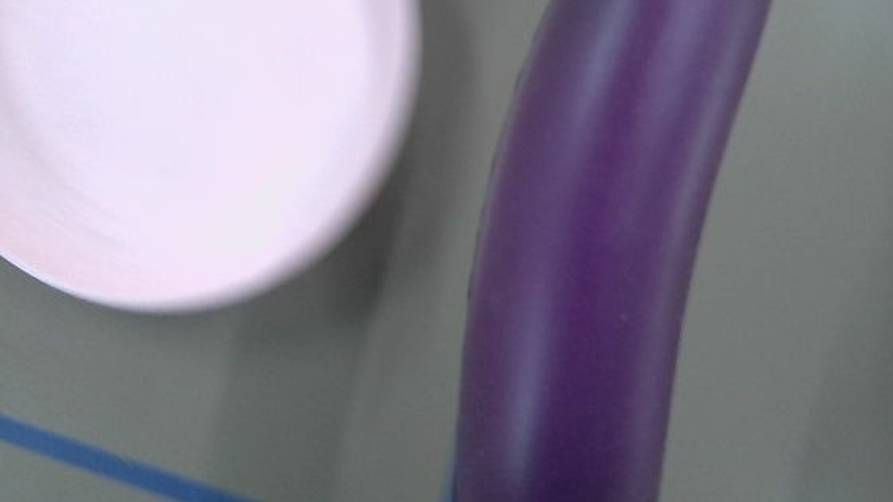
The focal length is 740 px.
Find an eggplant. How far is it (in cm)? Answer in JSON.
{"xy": [650, 29], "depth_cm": 8.8}
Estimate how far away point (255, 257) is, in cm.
27.4
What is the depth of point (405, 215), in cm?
27.8
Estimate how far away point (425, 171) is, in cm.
27.7
